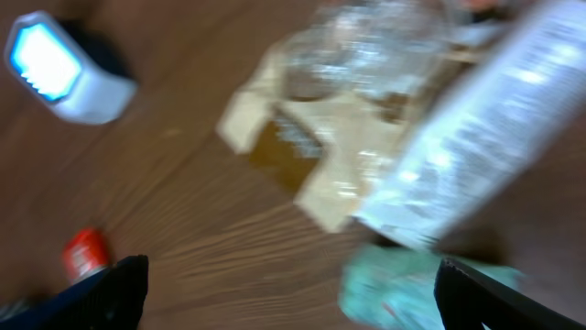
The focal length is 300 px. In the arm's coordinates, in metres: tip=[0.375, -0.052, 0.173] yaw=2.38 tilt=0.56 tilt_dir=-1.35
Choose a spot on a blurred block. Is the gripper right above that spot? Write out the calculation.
Blurred block: at (63, 63)
Going straight down, the gripper lands at: (383, 186)
Offset right in the picture ≈ -0.380 m
Offset up in the picture ≈ 0.121 m
Picture right, in the arm's axes = (cos(yaw), sin(yaw)) = (cos(2.38), sin(2.38)) = (-0.724, 0.690)
Picture up, in the arm's axes = (-sin(yaw), cos(yaw)) = (-0.690, -0.724)
Move = offset right × picture right + offset up × picture up = -0.380 × (-0.724, 0.690) + 0.121 × (-0.690, -0.724) = (0.192, -0.350) m
New position = tip + move = (0.375, -0.052) + (0.192, -0.350) = (0.567, -0.402) m
Length of the move = √(0.192² + (-0.350)²) = 0.399 m
Lined up (within 0.02 m)? 0.399 ≥ 0.02, so no
